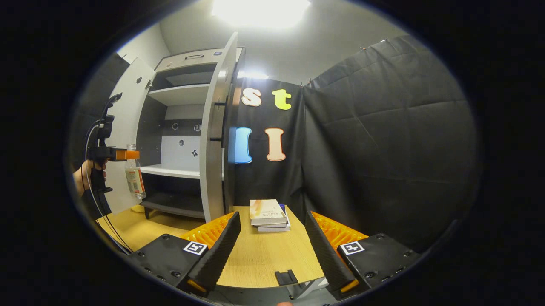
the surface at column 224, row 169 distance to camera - 49.3 cm.
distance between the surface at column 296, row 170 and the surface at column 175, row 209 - 96.6 cm.
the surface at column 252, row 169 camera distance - 101.3 cm.
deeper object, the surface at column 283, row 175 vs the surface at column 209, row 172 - The surface at column 283, row 175.
